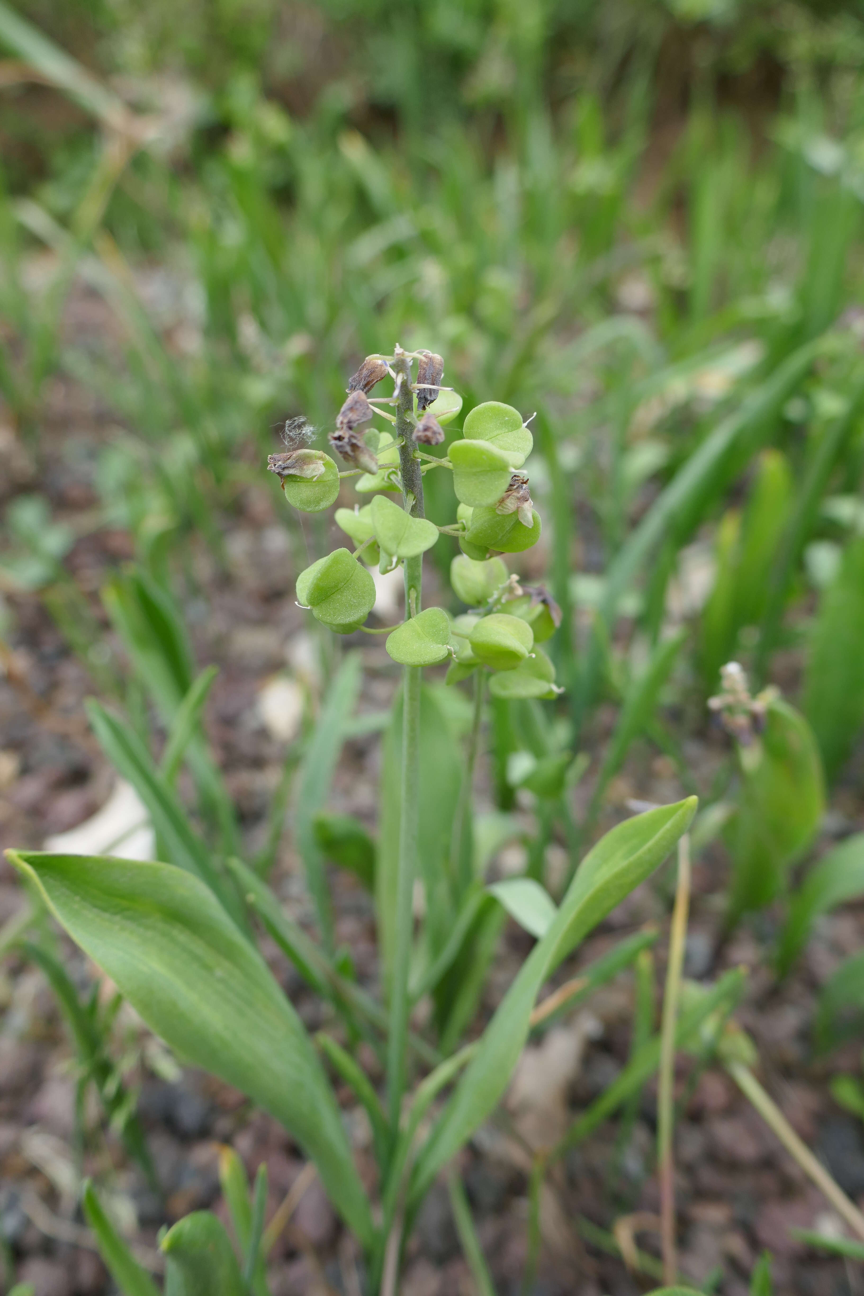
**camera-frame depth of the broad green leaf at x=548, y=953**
0.129 m

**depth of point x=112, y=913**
0.130 m

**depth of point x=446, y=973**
0.188 m

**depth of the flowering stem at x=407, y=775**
0.134 m

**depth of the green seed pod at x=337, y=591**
0.112 m

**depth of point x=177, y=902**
0.133 m

